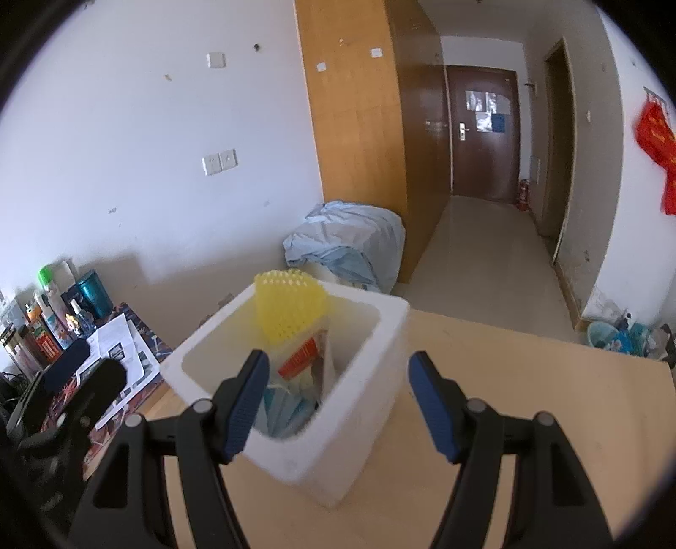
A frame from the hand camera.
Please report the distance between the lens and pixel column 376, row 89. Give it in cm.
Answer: Approximately 107.8 centimetres
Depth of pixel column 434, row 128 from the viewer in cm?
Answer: Approximately 188.0 centimetres
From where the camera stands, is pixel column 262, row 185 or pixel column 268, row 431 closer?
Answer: Pixel column 268, row 431
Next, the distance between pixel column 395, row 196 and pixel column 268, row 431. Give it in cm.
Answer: Approximately 141.5 centimetres
